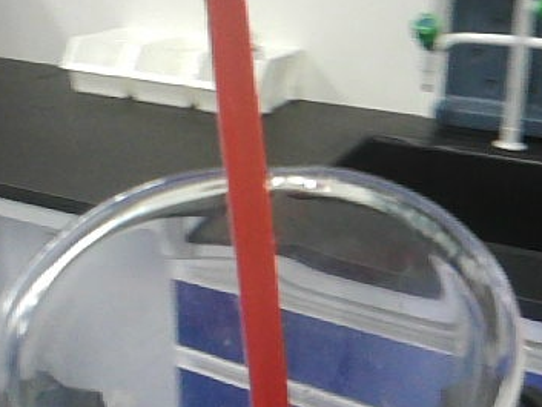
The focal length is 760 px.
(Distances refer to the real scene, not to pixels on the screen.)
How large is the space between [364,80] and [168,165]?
0.564 m

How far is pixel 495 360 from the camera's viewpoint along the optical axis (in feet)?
0.331

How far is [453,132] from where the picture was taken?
56.65 inches

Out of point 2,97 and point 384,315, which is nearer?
point 384,315

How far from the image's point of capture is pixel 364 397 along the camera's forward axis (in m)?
0.126

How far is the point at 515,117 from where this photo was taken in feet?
4.427

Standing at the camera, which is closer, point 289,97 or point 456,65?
point 456,65

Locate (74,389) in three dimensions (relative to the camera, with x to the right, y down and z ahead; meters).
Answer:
(-0.029, 0.027, 0.111)

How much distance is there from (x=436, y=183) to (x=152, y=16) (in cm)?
82.4

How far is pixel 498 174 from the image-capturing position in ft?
4.375

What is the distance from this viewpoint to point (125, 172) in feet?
3.979

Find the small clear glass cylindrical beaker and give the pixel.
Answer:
(152, 406)

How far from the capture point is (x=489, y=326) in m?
0.106

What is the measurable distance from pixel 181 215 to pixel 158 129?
1.338 metres

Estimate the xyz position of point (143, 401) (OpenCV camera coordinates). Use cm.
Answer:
(-2.1, 3.2, 12.2)

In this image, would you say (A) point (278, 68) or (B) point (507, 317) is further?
(A) point (278, 68)

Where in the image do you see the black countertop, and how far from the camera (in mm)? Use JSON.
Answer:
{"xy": [14, 128], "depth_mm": 1430}

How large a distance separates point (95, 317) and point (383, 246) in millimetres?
47

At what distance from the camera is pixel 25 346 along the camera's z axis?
105 millimetres
